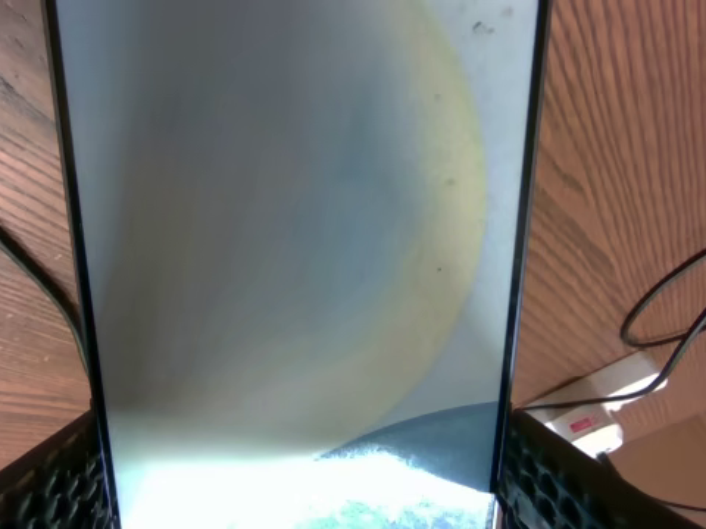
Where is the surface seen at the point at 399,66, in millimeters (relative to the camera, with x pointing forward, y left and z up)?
(61, -6, 25)

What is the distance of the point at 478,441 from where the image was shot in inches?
3.29

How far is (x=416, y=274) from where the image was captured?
0.239ft

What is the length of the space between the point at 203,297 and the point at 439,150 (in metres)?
0.04

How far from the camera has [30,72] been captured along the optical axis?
0.13 metres

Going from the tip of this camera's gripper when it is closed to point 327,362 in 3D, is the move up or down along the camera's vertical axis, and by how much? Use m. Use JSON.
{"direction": "up", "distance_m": 0.019}

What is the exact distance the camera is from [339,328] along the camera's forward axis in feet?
0.24

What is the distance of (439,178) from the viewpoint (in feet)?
0.22

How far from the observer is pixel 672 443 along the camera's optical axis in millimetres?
749

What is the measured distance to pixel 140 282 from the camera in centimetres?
6.7

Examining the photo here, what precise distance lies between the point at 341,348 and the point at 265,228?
0.02 meters

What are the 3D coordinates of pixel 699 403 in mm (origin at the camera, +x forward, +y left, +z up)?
(681, -464, -187)

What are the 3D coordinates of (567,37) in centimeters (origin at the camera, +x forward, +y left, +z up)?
(17.5, -7.5, 8.0)

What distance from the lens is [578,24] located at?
6.80 inches

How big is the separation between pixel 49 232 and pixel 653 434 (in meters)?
0.86

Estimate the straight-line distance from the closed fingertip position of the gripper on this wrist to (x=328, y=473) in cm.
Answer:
1.5

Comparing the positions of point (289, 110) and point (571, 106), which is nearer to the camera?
point (289, 110)

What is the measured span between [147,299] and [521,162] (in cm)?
5.7

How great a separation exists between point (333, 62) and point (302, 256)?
2.7cm

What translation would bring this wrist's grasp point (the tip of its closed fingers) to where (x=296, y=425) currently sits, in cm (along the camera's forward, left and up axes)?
(-1.7, 0.0, 0.8)

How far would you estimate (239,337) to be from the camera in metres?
0.07

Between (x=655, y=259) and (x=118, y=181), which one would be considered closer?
(x=118, y=181)

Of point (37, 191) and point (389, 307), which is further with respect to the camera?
point (37, 191)

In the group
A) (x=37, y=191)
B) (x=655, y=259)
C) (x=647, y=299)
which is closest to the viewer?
(x=37, y=191)

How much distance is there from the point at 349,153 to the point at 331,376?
3.5 cm

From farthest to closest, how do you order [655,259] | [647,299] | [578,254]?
[647,299]
[655,259]
[578,254]

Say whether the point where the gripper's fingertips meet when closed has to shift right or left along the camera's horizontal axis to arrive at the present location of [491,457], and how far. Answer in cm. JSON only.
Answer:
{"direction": "right", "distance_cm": 3.4}
